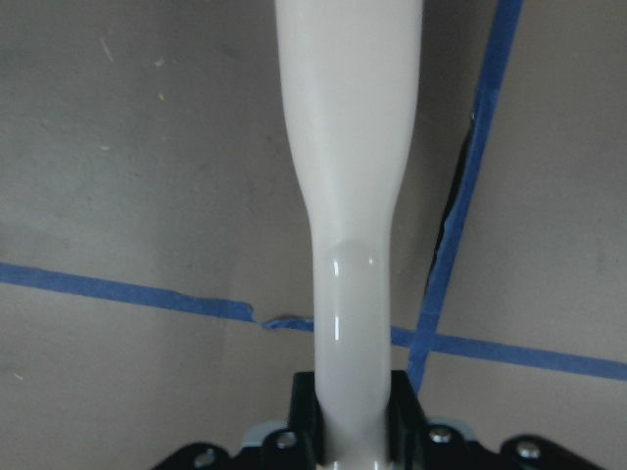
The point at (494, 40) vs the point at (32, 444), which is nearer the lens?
The point at (494, 40)
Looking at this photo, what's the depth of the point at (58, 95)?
About 18.9 centimeters
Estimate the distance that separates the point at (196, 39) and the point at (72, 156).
About 7.4 centimeters
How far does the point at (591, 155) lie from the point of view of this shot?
About 19.3 centimeters
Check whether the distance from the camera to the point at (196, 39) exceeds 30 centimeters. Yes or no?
No
